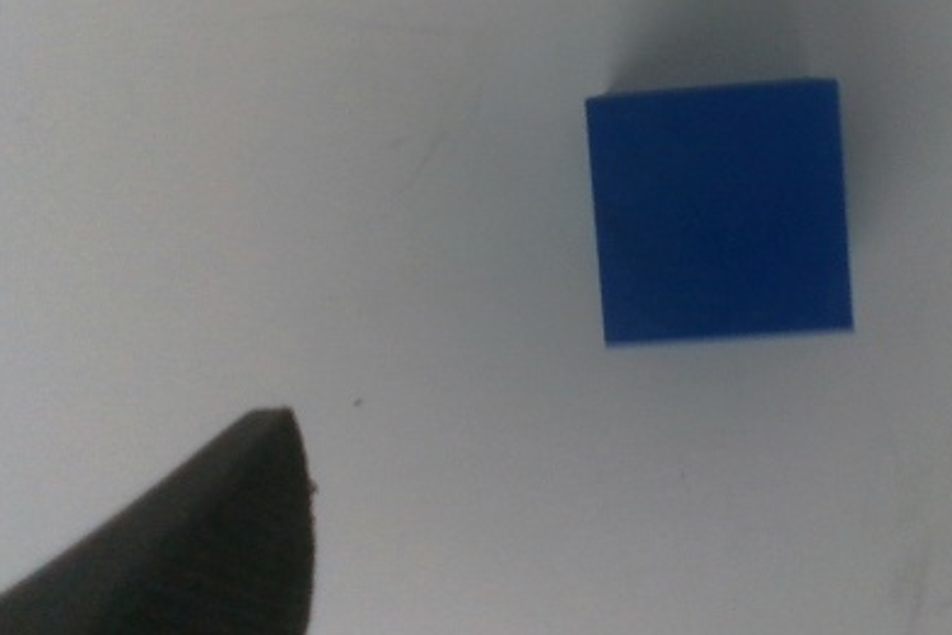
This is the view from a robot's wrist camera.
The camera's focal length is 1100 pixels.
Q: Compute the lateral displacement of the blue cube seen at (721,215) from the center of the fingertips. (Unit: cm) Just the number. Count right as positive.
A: 1.5
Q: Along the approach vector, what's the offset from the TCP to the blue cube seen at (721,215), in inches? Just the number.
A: 3.3
